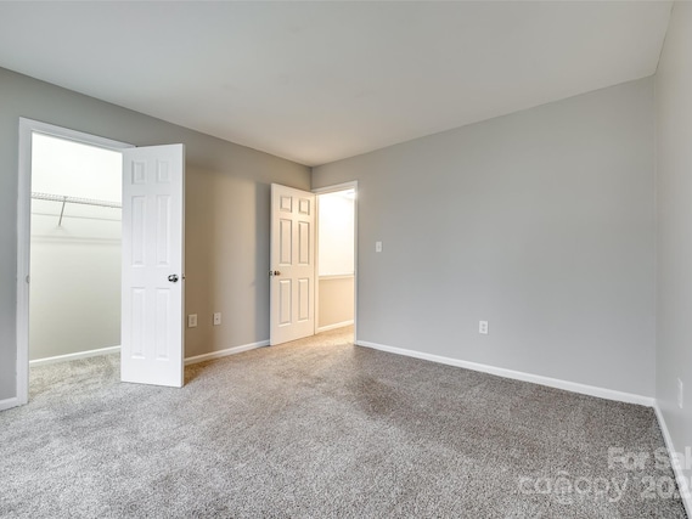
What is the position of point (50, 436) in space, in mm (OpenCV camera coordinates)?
(-1731, 1041, 1911)

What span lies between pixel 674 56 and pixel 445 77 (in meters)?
1.21

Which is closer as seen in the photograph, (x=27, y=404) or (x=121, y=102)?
(x=27, y=404)

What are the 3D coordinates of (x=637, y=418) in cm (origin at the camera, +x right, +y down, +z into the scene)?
(189, 103, 213)

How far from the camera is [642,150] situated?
7.70 feet

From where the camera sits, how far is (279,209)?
4031 mm

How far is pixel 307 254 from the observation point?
4.42 meters

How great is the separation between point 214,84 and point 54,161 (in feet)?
7.44

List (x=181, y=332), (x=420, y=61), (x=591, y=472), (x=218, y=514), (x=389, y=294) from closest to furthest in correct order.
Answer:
(x=218, y=514) < (x=591, y=472) < (x=420, y=61) < (x=181, y=332) < (x=389, y=294)

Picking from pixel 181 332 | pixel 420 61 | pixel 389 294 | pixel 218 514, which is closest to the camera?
pixel 218 514

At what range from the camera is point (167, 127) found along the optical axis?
3163 millimetres

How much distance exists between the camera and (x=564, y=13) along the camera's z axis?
1772mm

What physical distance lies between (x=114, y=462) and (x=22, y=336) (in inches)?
55.7

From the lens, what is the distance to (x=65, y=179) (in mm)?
3482

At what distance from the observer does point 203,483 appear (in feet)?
4.97

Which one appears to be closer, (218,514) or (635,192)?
(218,514)

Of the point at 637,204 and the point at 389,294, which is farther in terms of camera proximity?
the point at 389,294

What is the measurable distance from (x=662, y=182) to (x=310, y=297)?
11.8 ft

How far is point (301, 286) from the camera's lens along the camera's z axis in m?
4.31

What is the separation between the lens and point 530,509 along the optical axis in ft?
4.45

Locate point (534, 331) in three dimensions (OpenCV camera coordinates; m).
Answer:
(1.61, 0.61, 2.80)

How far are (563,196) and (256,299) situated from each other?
327cm

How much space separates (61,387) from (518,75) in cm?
431
